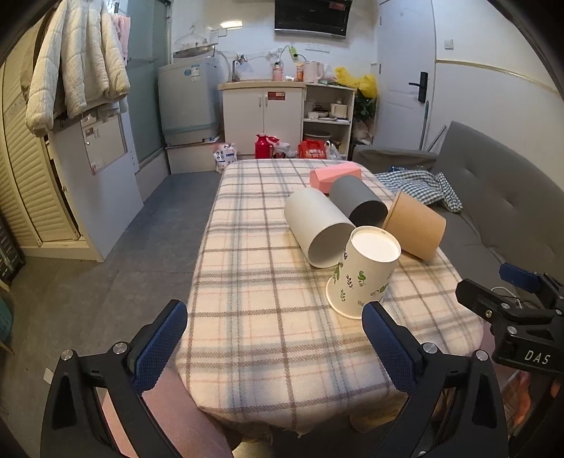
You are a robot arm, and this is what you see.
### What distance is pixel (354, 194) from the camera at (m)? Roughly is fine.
0.30 m

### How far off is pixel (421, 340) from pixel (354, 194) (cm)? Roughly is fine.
22 cm

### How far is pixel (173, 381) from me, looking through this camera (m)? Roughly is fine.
0.16 m

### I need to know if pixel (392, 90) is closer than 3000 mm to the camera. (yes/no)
Yes

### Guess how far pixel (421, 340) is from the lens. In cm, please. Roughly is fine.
18 cm

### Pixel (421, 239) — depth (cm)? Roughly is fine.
25 cm

